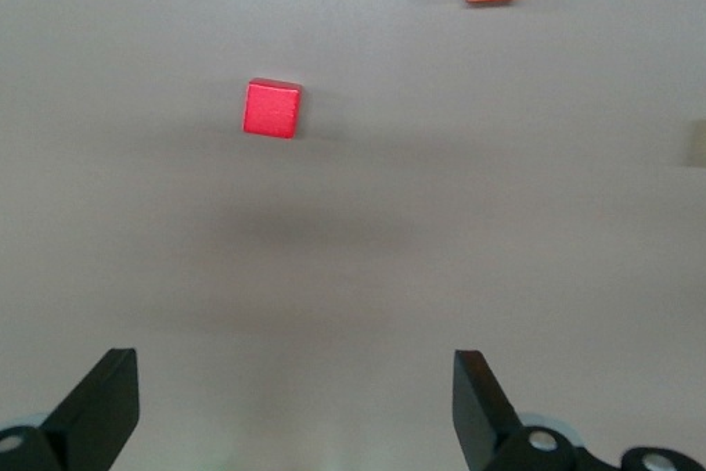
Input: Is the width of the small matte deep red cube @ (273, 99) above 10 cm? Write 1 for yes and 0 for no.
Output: 0
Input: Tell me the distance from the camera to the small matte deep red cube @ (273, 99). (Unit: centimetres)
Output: about 51.3 cm
